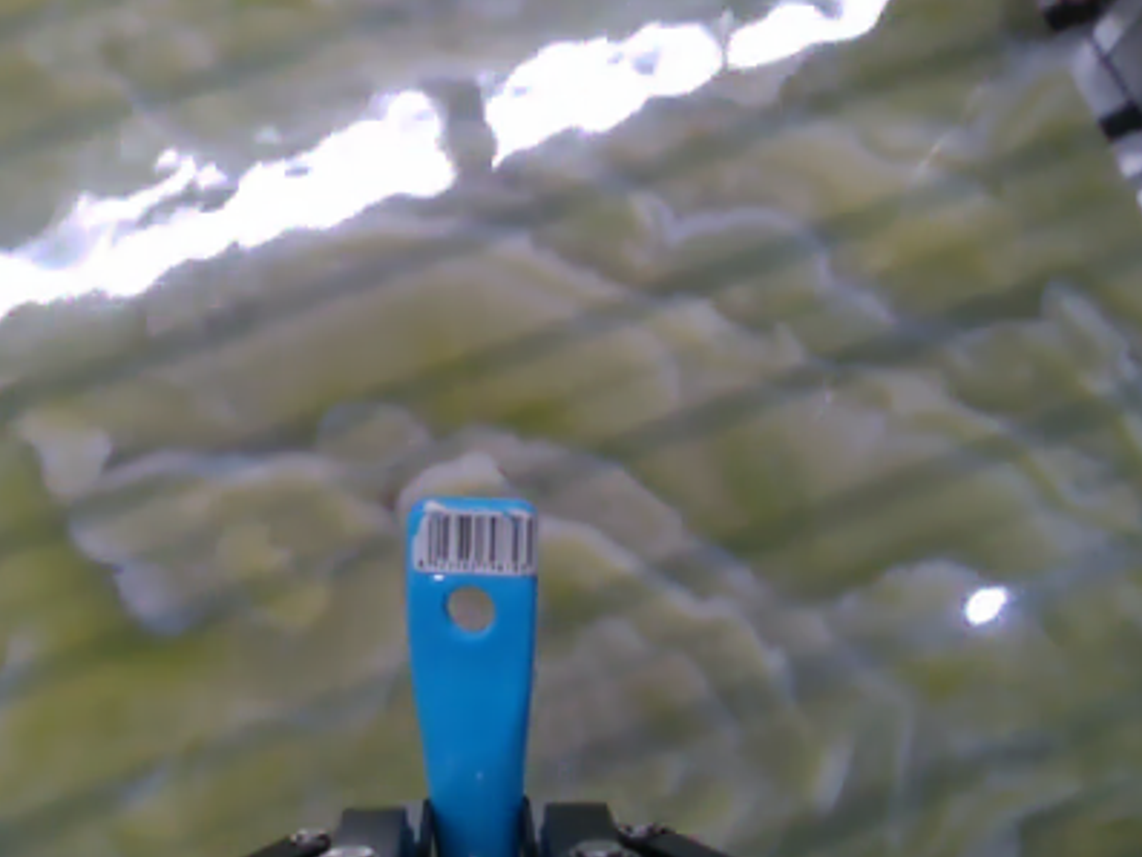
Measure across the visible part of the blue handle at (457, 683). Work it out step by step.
True size ≈ 1.4 cm
Endpoints: (415, 683), (530, 683)
Size in pixels = 530 - 415 = 115 px
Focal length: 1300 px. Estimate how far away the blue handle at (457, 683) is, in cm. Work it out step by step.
Distance from the camera = focal length · true size / size in pixels = 1300 · 1.4 / 115 = 15.8 cm
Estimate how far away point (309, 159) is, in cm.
40.1
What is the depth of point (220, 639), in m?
0.368
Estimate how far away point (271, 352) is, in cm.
38.7
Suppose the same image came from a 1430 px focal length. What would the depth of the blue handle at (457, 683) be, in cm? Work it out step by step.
Distance from the camera = focal length · true size / size in pixels = 1430 · 1.4 / 115 = 17.4 cm
